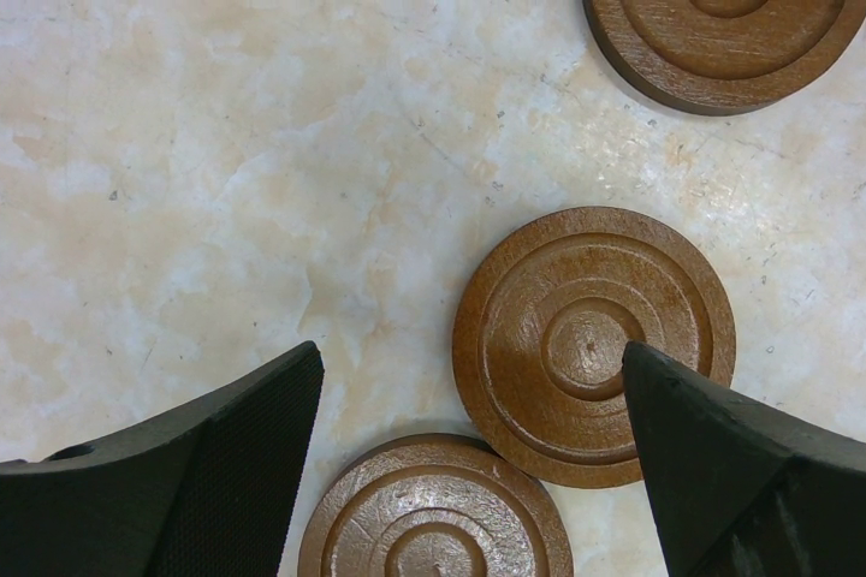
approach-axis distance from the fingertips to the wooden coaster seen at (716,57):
112 mm
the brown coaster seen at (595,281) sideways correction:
right 48 mm
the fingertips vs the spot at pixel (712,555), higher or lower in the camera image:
higher
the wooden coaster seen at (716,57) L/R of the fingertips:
right
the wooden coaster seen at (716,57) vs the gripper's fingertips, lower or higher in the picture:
higher
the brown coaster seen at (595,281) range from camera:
202 mm
